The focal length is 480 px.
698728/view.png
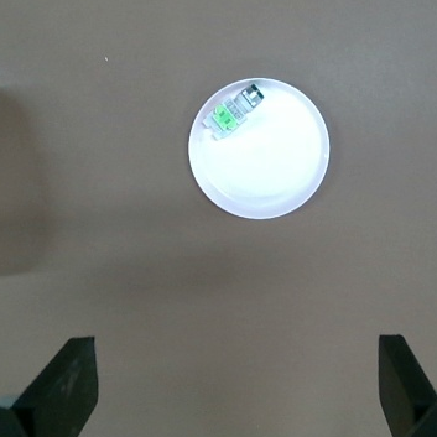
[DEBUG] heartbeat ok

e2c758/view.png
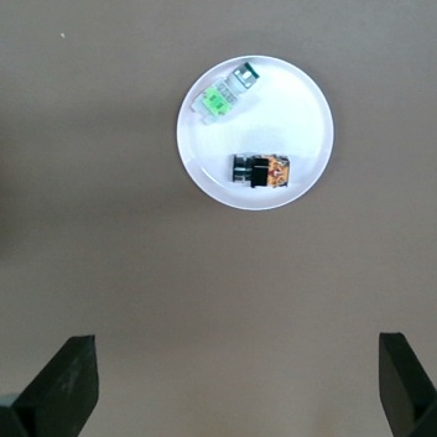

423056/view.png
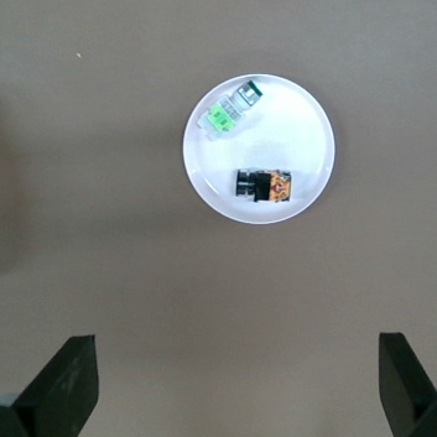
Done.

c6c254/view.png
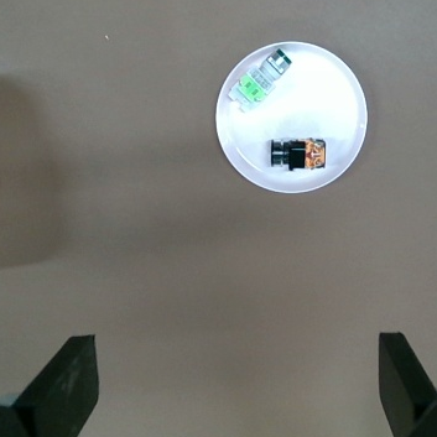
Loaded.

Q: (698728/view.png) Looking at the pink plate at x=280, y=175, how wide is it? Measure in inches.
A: 7.4 in
